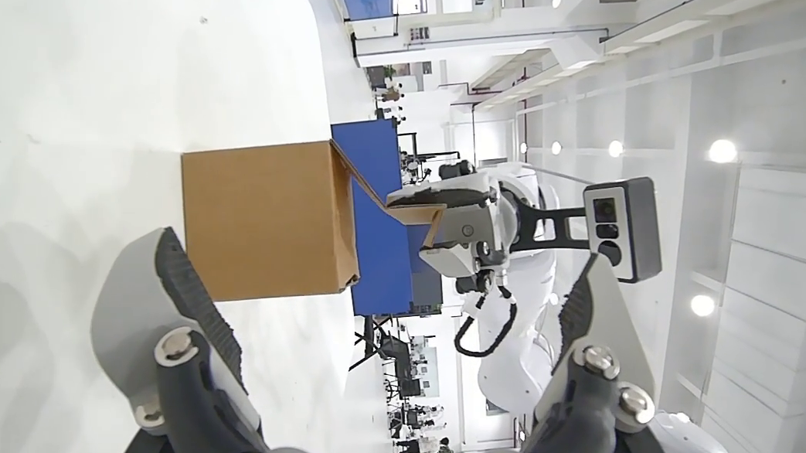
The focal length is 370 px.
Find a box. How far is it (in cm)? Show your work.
Position in the image: (268, 216)
Edges: (186, 229), (443, 207)
Span in the image = √((443 - 186)² + (229 - 207)²) = 258 px
Physical span ≈ 14.7 cm
Distance = focal length × physical span / span in the image = 370 × 14.7 / 258 = 21.1 cm
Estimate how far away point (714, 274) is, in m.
5.007
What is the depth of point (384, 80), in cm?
693.8
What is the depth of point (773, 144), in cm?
393.6
